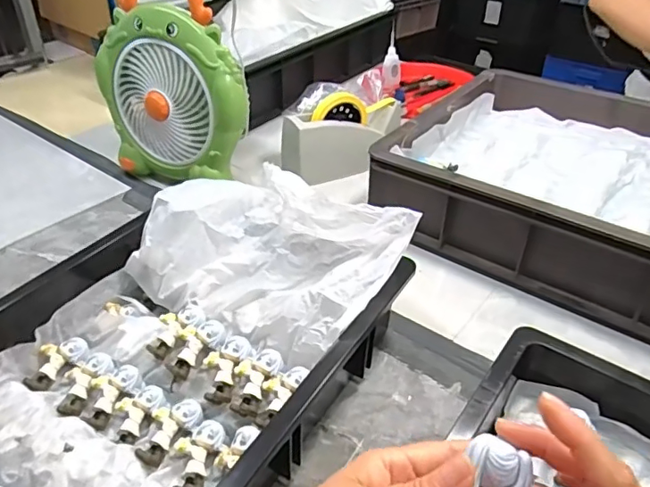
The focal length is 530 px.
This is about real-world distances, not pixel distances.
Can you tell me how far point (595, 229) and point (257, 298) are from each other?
0.347 m

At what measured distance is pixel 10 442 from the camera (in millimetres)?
419

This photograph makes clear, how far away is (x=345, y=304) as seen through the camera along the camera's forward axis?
45.5 centimetres

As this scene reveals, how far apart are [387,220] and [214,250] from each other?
18.3 centimetres

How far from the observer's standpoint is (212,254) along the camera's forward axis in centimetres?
54.9

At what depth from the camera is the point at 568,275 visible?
57.3 cm

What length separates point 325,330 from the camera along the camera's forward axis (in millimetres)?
455

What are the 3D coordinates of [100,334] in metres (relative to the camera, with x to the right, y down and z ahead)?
(-0.221, 0.089, 0.520)

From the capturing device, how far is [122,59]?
0.707 meters

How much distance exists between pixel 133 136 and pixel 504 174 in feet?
1.705

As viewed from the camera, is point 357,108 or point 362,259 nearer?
point 362,259

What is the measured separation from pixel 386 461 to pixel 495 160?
1.827 feet

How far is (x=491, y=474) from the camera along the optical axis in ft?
0.792

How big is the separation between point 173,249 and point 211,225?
0.045 m

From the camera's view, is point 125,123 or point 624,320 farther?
point 125,123

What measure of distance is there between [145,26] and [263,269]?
1.214 ft

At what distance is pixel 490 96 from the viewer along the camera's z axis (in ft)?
2.767

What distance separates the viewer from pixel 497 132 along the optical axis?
79.0cm

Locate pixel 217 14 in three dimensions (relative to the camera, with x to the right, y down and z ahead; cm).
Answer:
(-24.1, -51.4, 118.2)

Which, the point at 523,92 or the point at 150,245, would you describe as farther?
the point at 523,92

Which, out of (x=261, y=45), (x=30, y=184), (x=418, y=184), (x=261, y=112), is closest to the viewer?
(x=418, y=184)

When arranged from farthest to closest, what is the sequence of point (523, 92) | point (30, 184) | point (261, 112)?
point (261, 112)
point (523, 92)
point (30, 184)

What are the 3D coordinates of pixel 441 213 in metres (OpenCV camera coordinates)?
(0.138, -0.035, 0.625)
